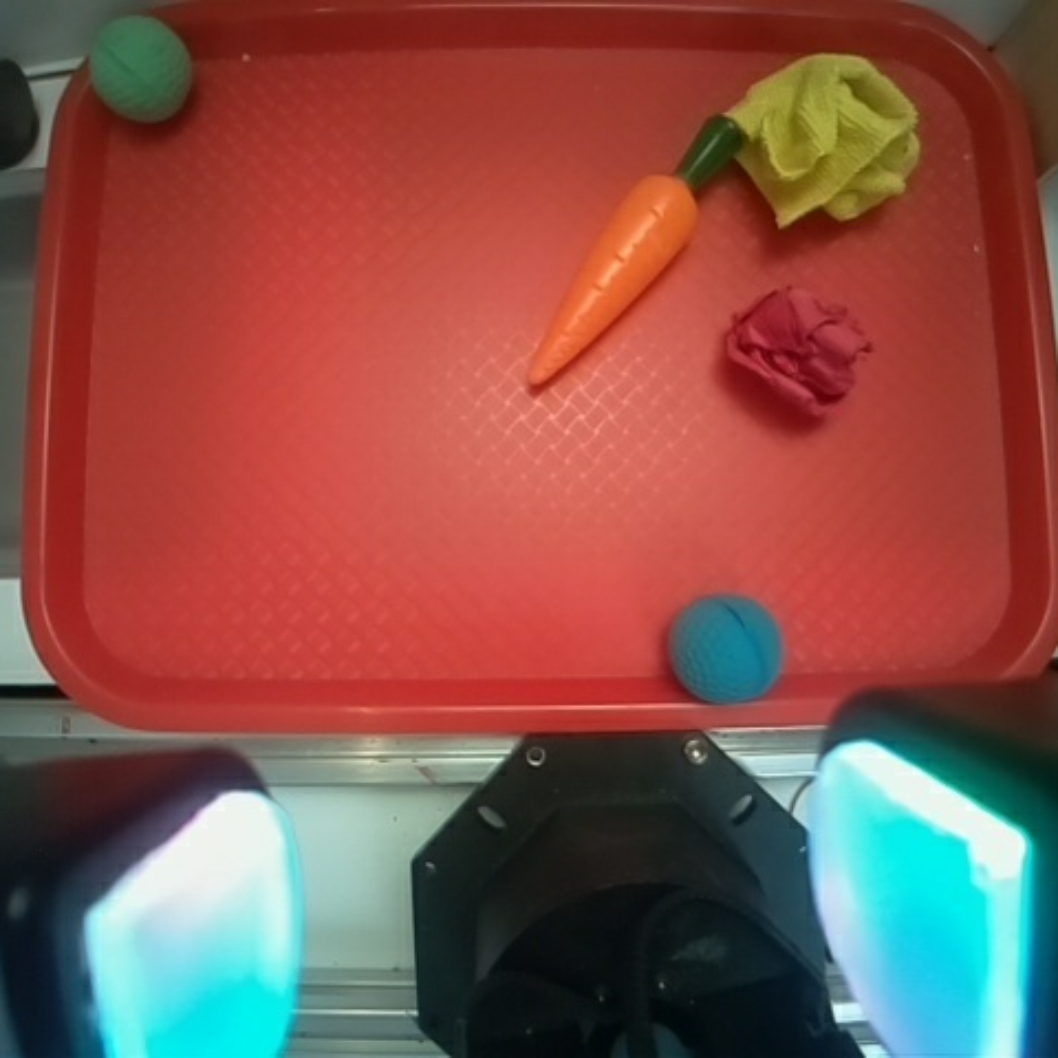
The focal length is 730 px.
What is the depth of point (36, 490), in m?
0.274
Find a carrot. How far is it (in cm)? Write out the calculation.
Position in the image: (618, 274)
Edge pixels: (529, 373), (737, 124)
Apparent size = √((737 - 529)² + (373 - 124)²) = 324 px
Actual size ≈ 12.9 cm
Distance = focal length × actual size / apparent size = 730 × 12.9 / 324 = 29.1 cm
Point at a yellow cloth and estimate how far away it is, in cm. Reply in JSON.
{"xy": [836, 137], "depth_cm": 26.1}
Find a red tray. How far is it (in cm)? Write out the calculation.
Position in the image: (333, 664)
Edge pixels: (34, 366), (1052, 366)
Apparent size = 1052 - 34 = 1018 px
Actual size ≈ 41.1 cm
Distance = focal length × actual size / apparent size = 730 × 41.1 / 1018 = 29.5 cm
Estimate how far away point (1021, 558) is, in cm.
29.0
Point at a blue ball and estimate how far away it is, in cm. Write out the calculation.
Position in the image: (726, 644)
Edge pixels: (668, 650), (781, 650)
Apparent size = 781 - 668 = 113 px
Actual size ≈ 4.0 cm
Distance = focal length × actual size / apparent size = 730 × 4.0 / 113 = 25.8 cm
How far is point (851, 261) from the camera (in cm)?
29.9
